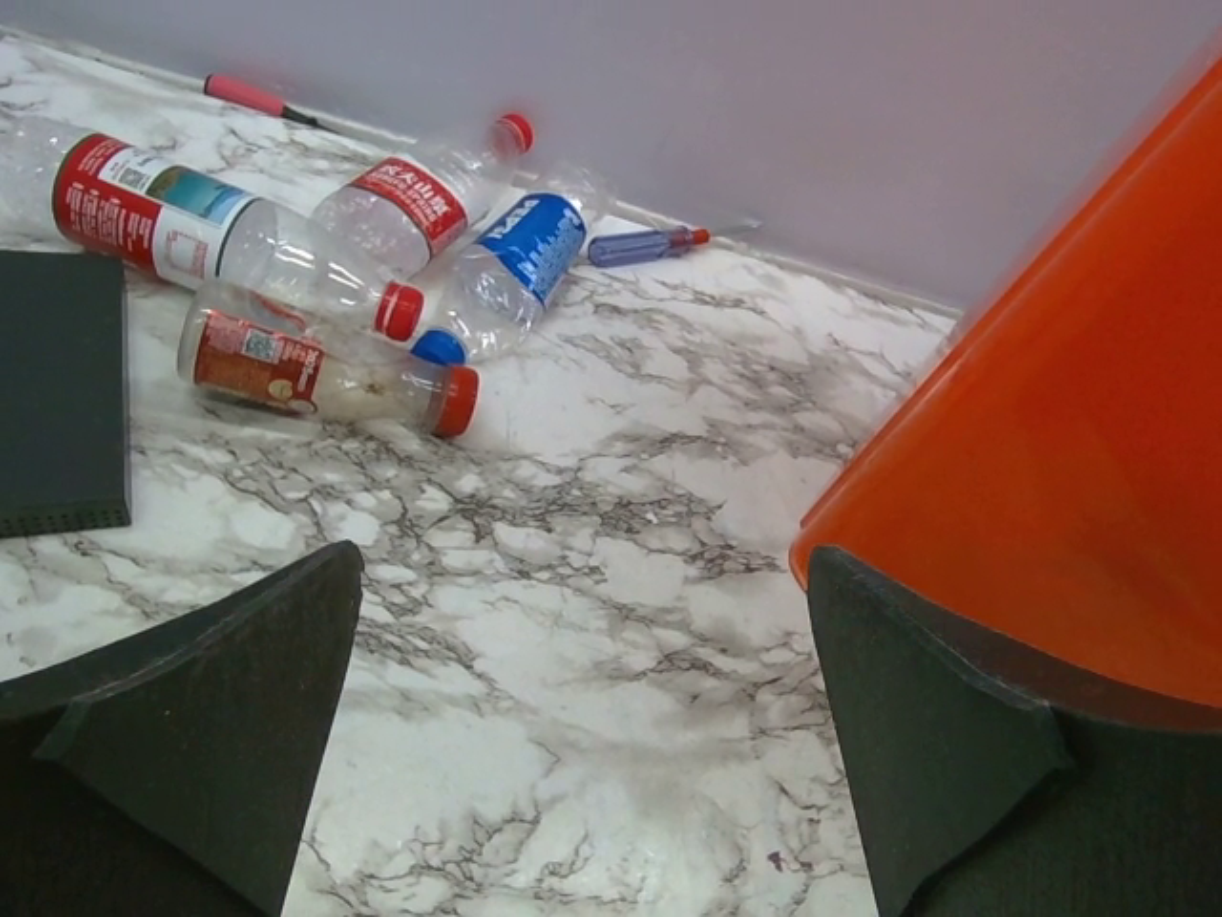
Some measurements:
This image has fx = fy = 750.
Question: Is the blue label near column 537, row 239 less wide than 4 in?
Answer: Yes.

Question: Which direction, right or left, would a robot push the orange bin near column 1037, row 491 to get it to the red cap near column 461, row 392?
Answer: Left.

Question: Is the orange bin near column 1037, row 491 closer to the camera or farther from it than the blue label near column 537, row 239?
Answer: Closer.

